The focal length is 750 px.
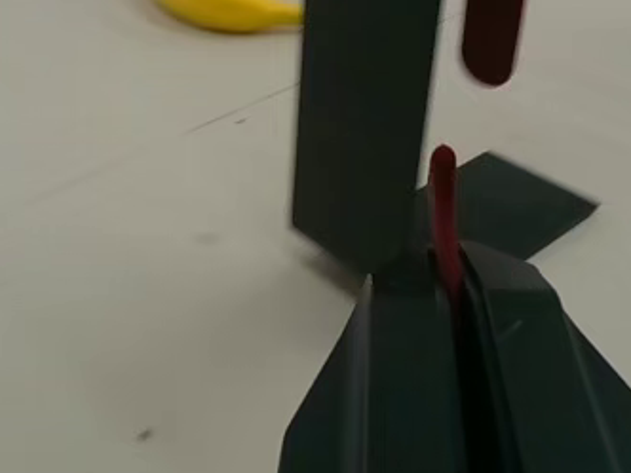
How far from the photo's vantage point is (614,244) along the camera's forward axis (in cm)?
26.9

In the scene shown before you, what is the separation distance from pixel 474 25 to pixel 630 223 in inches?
4.63

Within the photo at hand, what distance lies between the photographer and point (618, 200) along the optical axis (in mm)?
293

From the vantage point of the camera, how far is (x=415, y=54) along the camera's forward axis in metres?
0.178

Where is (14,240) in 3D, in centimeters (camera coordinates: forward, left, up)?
(27.6, 10.7, -0.1)

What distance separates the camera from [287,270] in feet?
0.854

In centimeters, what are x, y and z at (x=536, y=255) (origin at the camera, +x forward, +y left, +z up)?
(26.5, -8.0, -0.7)

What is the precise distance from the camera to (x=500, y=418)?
0.064 meters

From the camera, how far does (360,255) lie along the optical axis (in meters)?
0.221

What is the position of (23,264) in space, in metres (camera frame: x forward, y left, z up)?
(0.264, 0.098, -0.009)

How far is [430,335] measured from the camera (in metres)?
0.072

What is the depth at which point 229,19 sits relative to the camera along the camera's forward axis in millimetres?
411

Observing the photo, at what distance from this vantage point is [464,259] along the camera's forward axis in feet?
0.276

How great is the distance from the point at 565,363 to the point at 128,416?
0.535 ft

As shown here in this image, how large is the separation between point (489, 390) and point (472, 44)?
16.6cm
